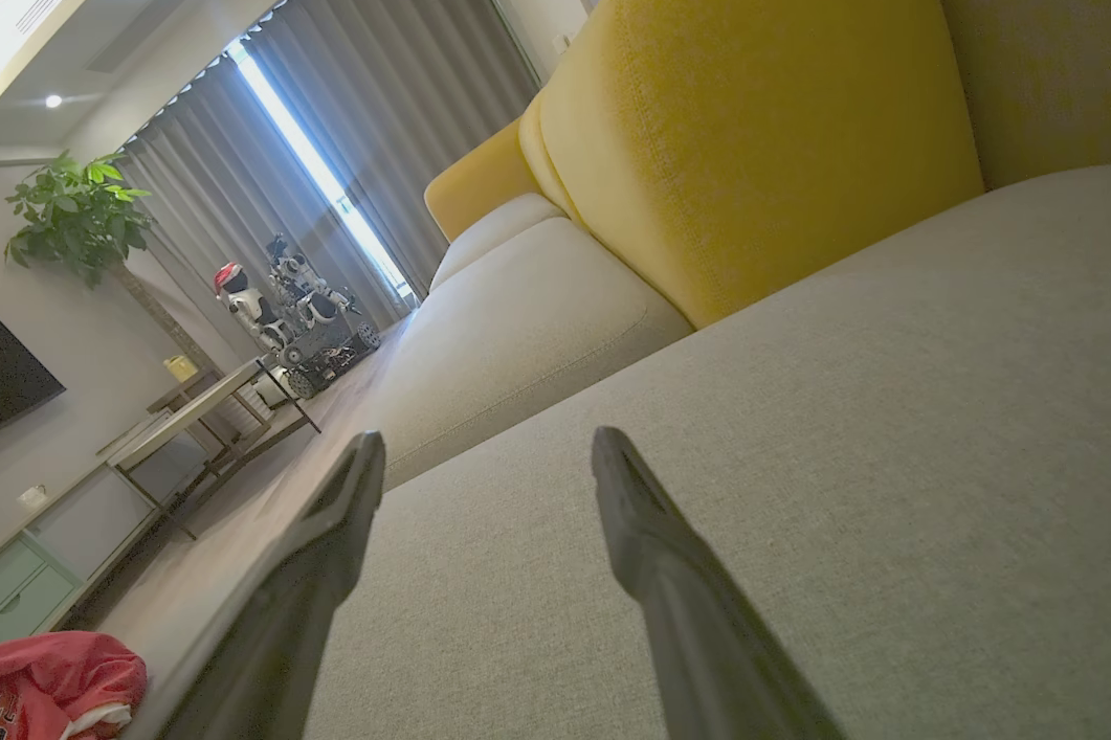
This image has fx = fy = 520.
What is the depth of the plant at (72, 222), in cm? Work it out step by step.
Actual size ≈ 74.1 cm
Endpoints: (19, 263), (120, 186)
Size in pixels = √((120 - 19)² + (263 - 186)²) = 127 px
Depth = focal length × actual size / size in pixels = 520 × 74.1 / 127 = 303.4 cm
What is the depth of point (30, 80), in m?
2.905
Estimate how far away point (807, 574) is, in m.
0.216
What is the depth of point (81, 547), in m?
2.156
